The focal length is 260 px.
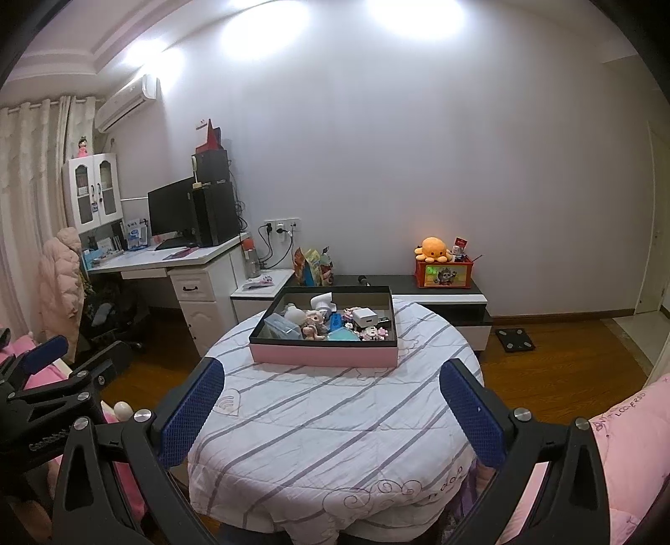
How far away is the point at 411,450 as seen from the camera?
0.921ft

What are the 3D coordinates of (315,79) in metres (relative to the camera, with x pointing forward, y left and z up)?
(1.204, 0.089, 1.277)

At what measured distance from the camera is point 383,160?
4.471ft

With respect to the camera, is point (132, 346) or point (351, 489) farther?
point (132, 346)

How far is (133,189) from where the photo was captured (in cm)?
171.9

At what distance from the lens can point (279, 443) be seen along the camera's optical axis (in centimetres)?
31.2

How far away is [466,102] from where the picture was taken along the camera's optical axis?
109.9 centimetres

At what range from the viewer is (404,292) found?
1.388m

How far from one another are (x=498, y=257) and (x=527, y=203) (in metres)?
0.430

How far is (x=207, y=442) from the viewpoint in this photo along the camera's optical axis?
0.311 meters

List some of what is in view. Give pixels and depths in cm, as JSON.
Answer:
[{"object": "white striped cloth", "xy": [335, 419], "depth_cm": 34.9}, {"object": "white charger", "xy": [364, 317], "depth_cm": 51.5}]

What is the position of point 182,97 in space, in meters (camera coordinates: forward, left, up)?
(1.333, 1.134, 1.458)

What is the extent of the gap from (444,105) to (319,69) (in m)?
0.789

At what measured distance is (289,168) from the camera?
147.2 centimetres

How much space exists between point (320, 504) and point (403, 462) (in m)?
0.117

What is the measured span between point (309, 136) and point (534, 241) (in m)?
1.634

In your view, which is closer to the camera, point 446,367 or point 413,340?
point 446,367

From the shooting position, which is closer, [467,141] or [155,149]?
[467,141]
